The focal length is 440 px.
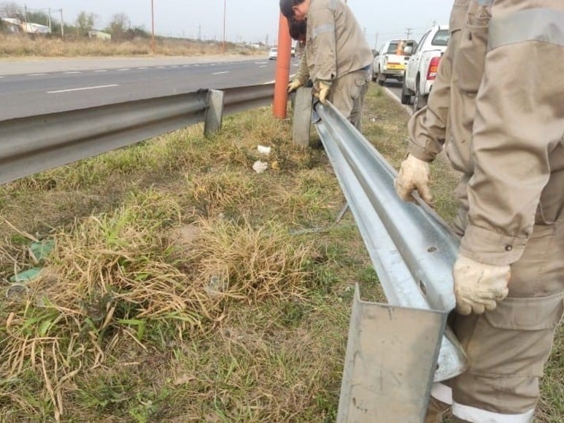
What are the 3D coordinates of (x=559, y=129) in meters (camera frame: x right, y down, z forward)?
(0.70, -0.21, 1.12)

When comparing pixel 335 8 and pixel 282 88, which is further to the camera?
pixel 282 88

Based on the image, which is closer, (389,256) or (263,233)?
(389,256)

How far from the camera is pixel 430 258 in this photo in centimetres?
143

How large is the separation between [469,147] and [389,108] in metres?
10.0

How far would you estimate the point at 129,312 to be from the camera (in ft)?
6.96

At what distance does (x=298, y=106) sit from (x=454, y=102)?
11.9 feet

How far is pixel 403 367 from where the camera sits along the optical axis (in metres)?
1.07

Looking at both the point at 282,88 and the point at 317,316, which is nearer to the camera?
the point at 317,316

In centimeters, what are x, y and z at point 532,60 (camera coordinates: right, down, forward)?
(61, -37, 108)

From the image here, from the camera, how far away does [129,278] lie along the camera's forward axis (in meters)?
2.25

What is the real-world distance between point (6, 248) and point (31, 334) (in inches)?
35.0

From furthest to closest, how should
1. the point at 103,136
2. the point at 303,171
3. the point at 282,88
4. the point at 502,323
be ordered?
the point at 282,88, the point at 303,171, the point at 103,136, the point at 502,323

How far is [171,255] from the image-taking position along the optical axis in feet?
8.47

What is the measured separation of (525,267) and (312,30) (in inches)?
155

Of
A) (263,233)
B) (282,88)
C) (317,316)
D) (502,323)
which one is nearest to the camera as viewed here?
(502,323)

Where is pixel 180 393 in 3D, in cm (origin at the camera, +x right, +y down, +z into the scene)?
(-41, 74, 180)

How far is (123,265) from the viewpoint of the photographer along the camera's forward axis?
232 centimetres

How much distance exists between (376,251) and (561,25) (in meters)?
1.01

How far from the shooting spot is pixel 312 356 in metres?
2.05

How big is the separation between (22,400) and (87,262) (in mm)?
746

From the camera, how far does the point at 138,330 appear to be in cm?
205

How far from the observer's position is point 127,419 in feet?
5.50
